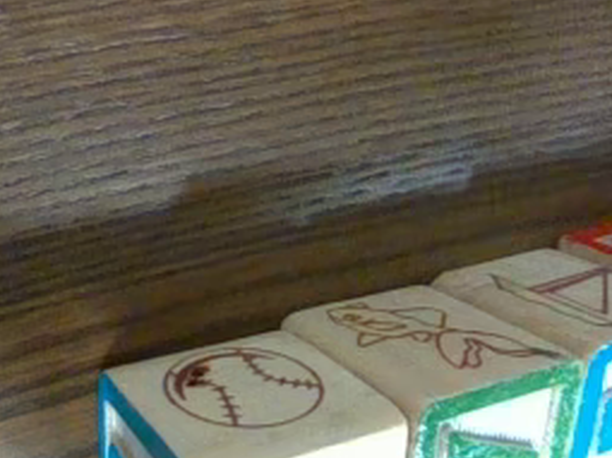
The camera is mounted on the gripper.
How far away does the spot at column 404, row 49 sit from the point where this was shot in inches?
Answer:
4.8 inches
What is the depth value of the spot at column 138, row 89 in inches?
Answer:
3.9 inches
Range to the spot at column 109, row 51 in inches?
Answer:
3.7 inches
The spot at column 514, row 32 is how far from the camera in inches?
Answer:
5.3 inches
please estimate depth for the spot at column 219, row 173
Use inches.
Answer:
4.3 inches
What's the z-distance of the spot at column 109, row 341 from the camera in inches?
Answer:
4.2 inches
